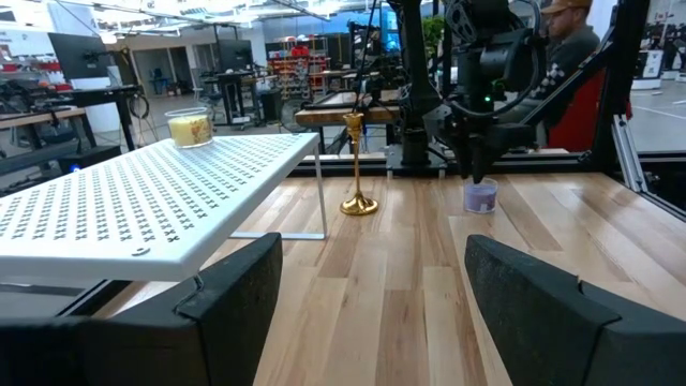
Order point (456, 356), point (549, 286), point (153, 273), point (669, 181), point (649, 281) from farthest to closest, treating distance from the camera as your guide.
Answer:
point (669, 181) → point (649, 281) → point (456, 356) → point (153, 273) → point (549, 286)

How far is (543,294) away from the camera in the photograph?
72 millimetres

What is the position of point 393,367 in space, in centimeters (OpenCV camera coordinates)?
(4.2, 14.8, 30.1)

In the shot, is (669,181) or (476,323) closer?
(476,323)

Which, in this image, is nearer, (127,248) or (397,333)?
(127,248)

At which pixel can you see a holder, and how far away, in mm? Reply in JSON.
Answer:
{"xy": [359, 205], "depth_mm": 644}

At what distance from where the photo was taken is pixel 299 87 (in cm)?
425.5

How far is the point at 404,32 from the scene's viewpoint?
2.192 ft

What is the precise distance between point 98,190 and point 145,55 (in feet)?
15.725

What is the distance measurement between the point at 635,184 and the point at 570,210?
20.5cm

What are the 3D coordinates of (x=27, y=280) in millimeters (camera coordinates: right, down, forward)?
(-192, 50, 207)

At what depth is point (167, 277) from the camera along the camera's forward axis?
0.611ft

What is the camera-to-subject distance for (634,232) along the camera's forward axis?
50.1 cm

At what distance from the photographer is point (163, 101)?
4286 mm

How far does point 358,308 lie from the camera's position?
14.71 inches

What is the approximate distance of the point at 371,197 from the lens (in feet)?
2.293

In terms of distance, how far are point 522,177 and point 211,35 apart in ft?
15.086

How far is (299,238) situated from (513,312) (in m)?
0.472
